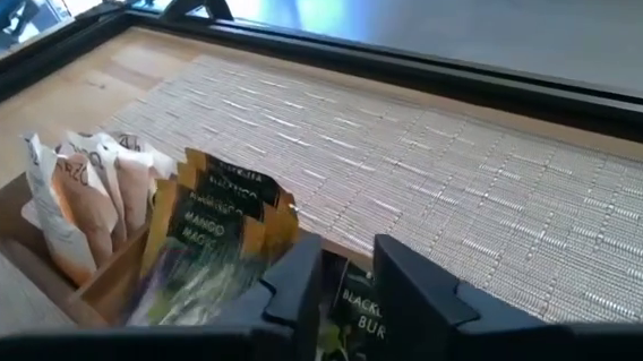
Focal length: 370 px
Question: How far does point (442,214) lie from the point of view of this shot? Answer in centimetres.
Answer: 20.8 cm.

Question: Which sits in front relative to the camera, point (474,146) or point (427,268)?
Answer: Point (427,268).

Question: What depth does the camera see point (46,76) at? Answer in centimetres.
Answer: 45.3 cm.

Question: how far away is point (474,146) from point (442,214)
Answer in centimetres.
Answer: 6.0 cm.

Question: How far apart are point (427,268) and point (248,315) in real space, point to point? Answer in centimetres.
Answer: 4.2 cm.

Question: what is distance of point (430,111) to the camera
Answer in centimetres.
Answer: 27.1 cm.

Question: For point (248,315) and point (520,177), whose distance to the camera is larger?
Answer: Point (520,177).

Question: Please determine how far apart point (46,76) and point (520,177) are. Answer in centimetres.
Answer: 53.2 cm.

